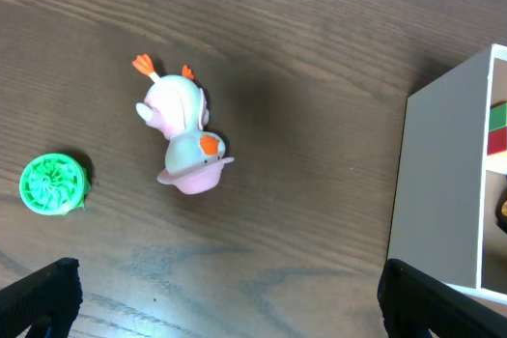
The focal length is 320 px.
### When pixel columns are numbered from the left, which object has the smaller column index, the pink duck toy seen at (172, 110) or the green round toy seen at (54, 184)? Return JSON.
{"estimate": "the green round toy"}

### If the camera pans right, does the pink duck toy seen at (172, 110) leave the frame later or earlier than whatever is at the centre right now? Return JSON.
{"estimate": "earlier"}

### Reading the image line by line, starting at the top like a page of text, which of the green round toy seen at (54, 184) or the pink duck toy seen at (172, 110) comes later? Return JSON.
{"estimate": "the green round toy"}

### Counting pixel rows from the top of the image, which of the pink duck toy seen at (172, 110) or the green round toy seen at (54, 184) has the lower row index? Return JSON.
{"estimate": "the pink duck toy"}

